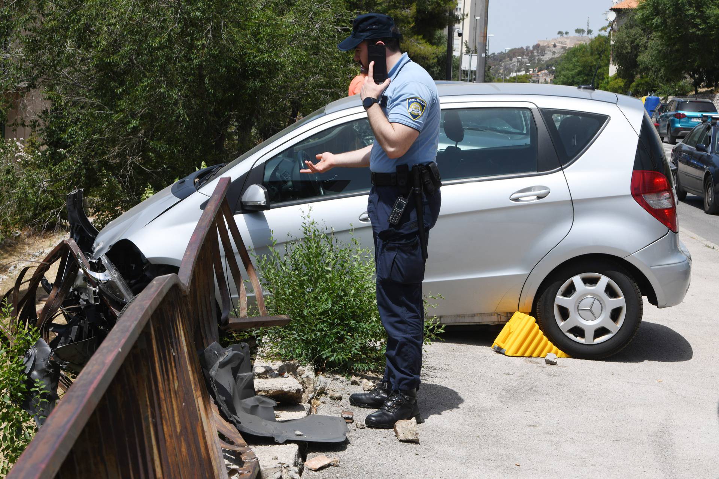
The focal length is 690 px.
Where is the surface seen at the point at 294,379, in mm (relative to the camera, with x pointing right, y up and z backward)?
(-357, -770, -3809)

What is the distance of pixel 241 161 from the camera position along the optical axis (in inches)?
197

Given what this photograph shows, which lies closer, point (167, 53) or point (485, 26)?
point (167, 53)

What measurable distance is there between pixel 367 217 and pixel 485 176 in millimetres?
932

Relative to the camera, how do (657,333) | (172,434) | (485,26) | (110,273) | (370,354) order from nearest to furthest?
(172,434) → (110,273) → (370,354) → (657,333) → (485,26)

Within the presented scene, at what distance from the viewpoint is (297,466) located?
3105 millimetres

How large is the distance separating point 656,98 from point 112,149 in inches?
1504

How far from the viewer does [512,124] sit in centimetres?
518

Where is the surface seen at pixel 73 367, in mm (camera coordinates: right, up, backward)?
(-1454, -652, -3529)

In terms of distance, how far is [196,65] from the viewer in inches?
377

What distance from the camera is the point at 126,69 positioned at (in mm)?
10156

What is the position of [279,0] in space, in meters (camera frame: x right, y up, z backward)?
(-1.29, 3.82, -11.10)

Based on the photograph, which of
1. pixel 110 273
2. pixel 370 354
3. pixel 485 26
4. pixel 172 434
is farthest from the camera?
pixel 485 26

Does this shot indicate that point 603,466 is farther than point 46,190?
No

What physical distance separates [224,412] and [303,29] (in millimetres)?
8652

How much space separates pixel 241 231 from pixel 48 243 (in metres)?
8.04

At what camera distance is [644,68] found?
65625mm

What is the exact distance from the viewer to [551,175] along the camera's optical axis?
500 centimetres

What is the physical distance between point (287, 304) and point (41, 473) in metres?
3.18

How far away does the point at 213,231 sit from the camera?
365 cm

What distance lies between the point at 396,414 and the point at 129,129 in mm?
7335

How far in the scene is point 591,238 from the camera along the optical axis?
4.92m

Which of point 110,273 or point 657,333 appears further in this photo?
point 657,333
